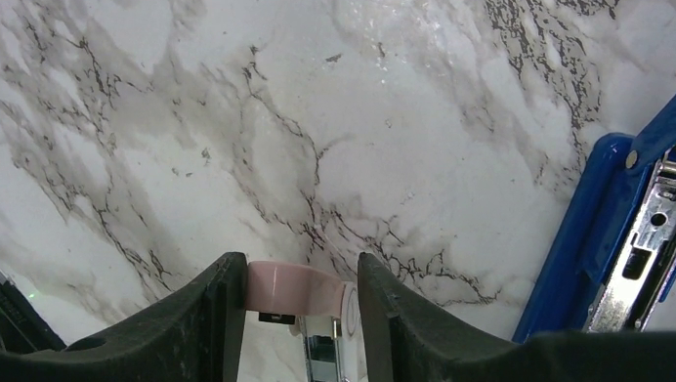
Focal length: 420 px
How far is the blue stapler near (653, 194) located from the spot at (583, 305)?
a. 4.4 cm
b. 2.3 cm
a. 4.4 cm
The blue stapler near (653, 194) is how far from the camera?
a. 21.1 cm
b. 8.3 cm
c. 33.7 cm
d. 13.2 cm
d. 13.2 cm
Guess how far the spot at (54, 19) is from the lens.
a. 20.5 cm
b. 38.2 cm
a. 20.5 cm
